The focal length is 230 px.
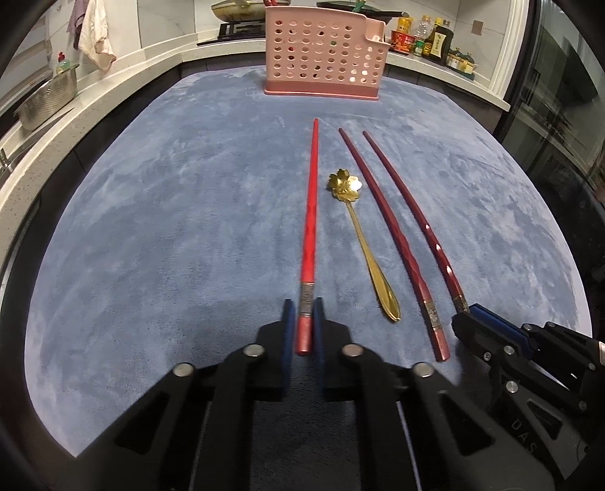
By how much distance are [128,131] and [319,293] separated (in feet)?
1.14

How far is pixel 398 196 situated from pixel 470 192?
0.342 feet

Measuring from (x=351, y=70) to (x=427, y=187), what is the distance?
0.22 m

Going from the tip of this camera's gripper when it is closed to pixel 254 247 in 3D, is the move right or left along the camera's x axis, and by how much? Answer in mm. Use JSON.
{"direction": "left", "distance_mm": 31}

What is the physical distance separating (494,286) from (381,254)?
4.13 inches

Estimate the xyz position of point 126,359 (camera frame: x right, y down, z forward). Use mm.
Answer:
(-105, 68, 96)

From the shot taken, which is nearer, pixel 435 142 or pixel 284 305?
pixel 284 305

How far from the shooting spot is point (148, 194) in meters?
0.17

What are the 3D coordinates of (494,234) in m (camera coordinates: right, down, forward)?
(0.185, -0.011, 0.168)

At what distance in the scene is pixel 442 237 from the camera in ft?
0.53

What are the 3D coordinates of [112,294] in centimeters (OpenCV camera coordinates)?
(-13.0, 3.4, 11.7)

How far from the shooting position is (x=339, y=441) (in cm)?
8.5

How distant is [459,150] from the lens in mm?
252

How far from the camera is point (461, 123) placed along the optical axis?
0.33 meters

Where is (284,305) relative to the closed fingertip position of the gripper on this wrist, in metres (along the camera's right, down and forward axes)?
(-0.009, -0.004, -0.015)

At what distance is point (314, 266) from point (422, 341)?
0.266 ft

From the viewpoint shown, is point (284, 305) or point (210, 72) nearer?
point (284, 305)

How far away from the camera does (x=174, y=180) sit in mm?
178

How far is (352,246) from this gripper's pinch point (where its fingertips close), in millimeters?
51

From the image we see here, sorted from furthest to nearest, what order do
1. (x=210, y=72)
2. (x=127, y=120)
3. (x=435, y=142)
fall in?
(x=210, y=72) → (x=127, y=120) → (x=435, y=142)

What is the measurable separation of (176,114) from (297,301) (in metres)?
0.31

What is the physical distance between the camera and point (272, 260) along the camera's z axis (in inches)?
5.56

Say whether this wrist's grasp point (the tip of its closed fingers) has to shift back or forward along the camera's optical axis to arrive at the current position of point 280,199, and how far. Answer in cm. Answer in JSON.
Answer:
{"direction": "forward", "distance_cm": 3.9}

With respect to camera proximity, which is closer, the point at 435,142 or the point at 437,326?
the point at 437,326

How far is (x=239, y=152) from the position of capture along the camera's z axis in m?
0.20

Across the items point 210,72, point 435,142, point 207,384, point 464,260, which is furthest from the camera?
point 210,72

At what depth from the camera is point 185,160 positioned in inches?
7.63
